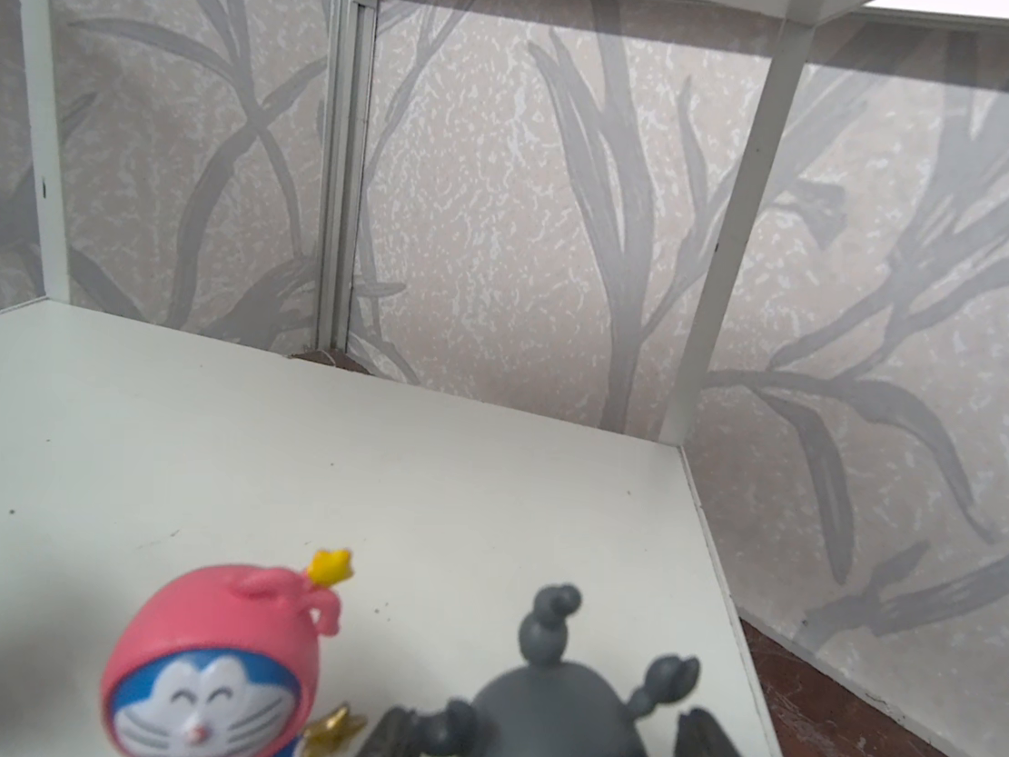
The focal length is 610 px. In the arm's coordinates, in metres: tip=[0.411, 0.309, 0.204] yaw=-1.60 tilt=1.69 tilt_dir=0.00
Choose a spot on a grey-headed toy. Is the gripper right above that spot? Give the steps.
Grey-headed toy: pixel (551, 742)
Going straight down, the gripper lands at: (531, 736)
Offset right in the picture ≈ 0.001 m
Offset up in the picture ≈ -0.009 m
Picture right, in the arm's axes = (cos(yaw), sin(yaw)) = (cos(-1.60), sin(-1.60)) = (-0.029, -1.000)
Picture up, in the arm's axes = (-sin(yaw), cos(yaw)) = (1.000, -0.029)
Move = offset right × picture right + offset up × picture up = 0.001 × (-0.029, -1.000) + (-0.009) × (1.000, -0.029) = (-0.009, -0.001) m
New position = tip + move = (0.411, 0.309) + (-0.009, -0.001) = (0.402, 0.308) m
Length of the move = √((-0.009)² + (-0.001)²) = 0.009 m
Lined up (within 0.02 m)? 0.009 < 0.02, so yes
